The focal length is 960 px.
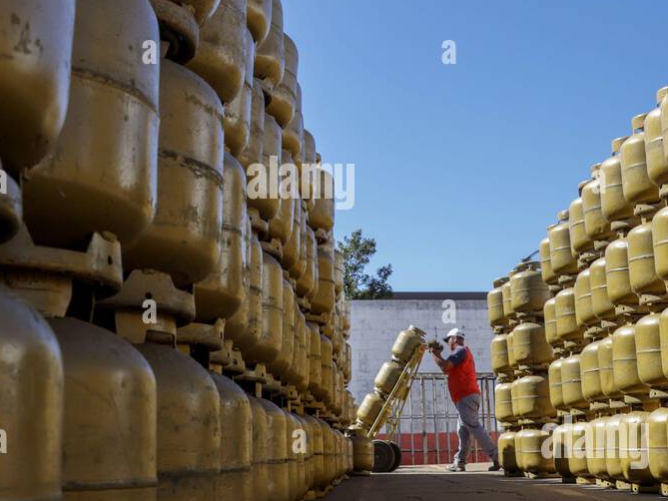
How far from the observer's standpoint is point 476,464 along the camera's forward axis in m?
18.1

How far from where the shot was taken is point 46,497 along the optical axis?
1.33 metres

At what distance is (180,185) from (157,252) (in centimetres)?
18

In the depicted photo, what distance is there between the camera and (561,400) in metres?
9.90

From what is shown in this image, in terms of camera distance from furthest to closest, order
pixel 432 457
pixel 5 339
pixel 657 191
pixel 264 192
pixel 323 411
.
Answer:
pixel 432 457
pixel 323 411
pixel 657 191
pixel 264 192
pixel 5 339

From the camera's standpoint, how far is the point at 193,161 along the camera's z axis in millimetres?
2482

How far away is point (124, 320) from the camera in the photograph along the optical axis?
7.54 ft

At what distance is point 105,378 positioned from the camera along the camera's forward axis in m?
1.74

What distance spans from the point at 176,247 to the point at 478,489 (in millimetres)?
6996

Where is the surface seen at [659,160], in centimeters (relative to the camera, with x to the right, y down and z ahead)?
(232, -65, 697)

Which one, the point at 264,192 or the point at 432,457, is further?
the point at 432,457

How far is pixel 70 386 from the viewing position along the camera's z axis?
1.69 m

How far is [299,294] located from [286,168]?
157cm

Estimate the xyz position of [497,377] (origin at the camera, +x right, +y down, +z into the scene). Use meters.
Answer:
(2.14, 1.67, 12.79)

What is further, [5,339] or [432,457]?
[432,457]

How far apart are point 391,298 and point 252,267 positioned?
2452 centimetres

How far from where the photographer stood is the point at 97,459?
5.64ft

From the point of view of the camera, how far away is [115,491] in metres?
1.75

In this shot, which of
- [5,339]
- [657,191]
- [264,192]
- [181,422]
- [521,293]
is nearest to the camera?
[5,339]

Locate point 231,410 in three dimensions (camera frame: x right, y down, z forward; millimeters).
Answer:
(-307, 476, 2867)

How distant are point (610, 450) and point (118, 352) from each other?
696 centimetres

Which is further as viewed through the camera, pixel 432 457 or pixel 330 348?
pixel 432 457

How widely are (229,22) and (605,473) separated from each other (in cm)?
647
